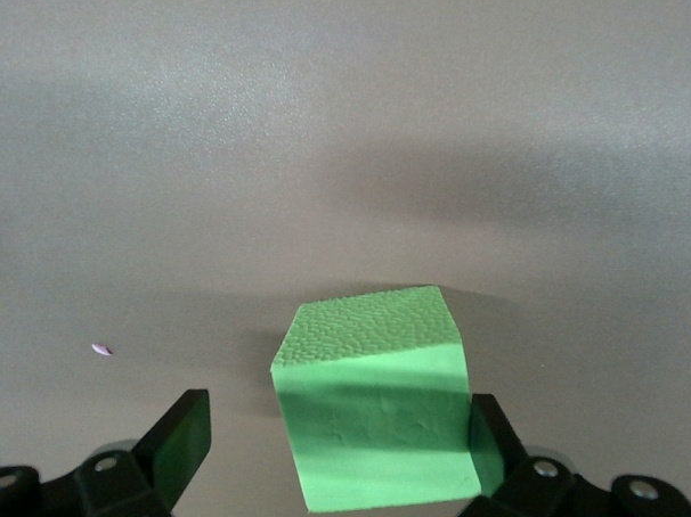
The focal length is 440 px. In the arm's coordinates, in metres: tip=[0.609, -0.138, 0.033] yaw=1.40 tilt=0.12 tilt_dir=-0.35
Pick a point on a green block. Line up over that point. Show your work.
Green block: at (368, 369)
Where the gripper would land: (340, 415)
Error right in the image ≈ 0.011 m
Error up in the image ≈ 0.028 m
Image right, in the arm's axes = (cos(yaw), sin(yaw)) = (cos(1.40), sin(1.40)) = (0.170, 0.985)
Image up, in the arm's axes = (-sin(yaw), cos(yaw)) = (-0.985, 0.170)
Move = error right * image right + error up * image up = 0.011 * (0.170, 0.985) + 0.028 * (-0.985, 0.170) = (-0.026, 0.016) m
New position = tip + move = (0.609, -0.138) + (-0.026, 0.016) = (0.583, -0.122) m
Distance to move = sqrt((-0.026)^2 + 0.016^2) = 0.031 m
Lined up already (within 0.02 m)? 0.031 >= 0.02, so no
